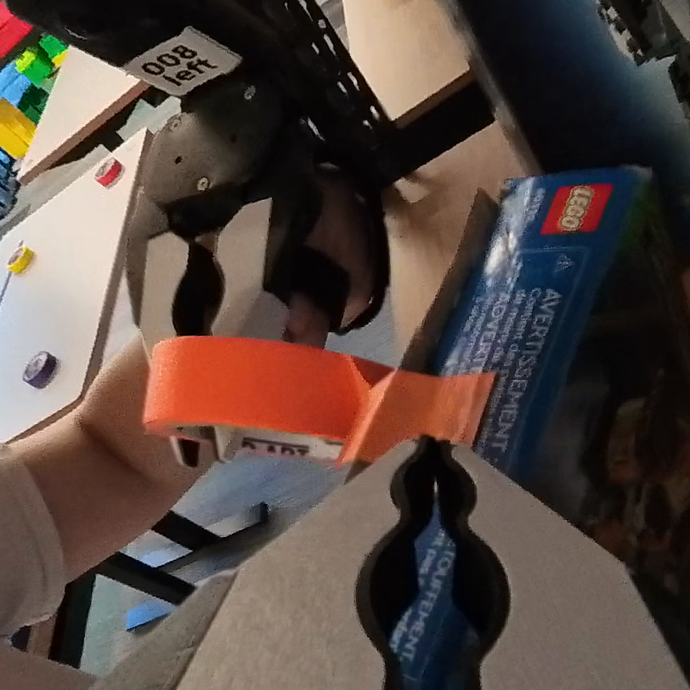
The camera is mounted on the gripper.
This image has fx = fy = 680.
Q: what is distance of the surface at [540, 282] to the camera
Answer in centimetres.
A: 17.4
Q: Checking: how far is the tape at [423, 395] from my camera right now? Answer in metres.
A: 0.171
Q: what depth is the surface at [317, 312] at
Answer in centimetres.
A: 30.4
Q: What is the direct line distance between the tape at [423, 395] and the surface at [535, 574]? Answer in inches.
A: 3.4
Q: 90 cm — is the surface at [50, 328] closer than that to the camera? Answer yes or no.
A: No.
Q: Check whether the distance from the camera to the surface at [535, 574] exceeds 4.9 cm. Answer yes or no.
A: Yes.
